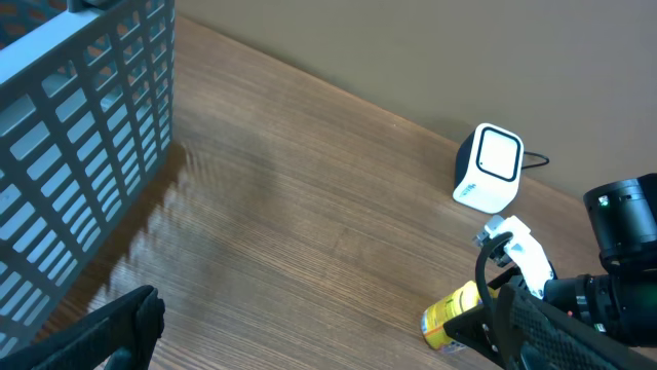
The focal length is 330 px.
the can less than 40 cm from the end effector fingertips
A: No
B: Yes
Answer: B
